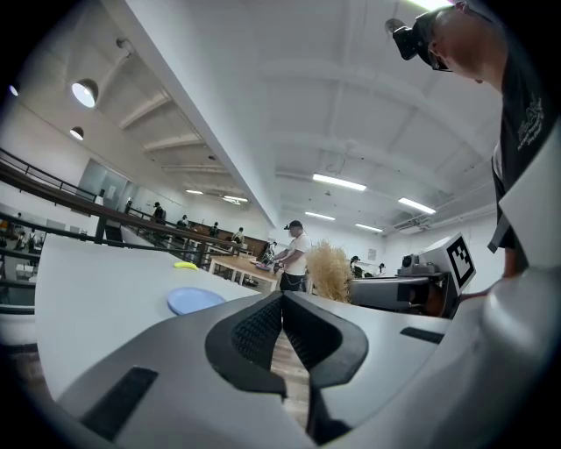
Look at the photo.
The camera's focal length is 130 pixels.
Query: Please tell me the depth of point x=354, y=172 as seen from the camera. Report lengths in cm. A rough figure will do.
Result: The camera is 337 centimeters from point x=354, y=172.
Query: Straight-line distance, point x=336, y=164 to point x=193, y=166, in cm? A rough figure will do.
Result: Around 542 centimeters, point to point.
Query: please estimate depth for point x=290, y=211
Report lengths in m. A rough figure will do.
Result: It's 6.26 meters away.
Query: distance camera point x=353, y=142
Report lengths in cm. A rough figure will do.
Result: Maybe 173 centimeters.
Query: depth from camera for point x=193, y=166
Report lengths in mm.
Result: Roughly 4671 millimeters.
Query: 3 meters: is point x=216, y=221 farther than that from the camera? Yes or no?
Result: Yes.
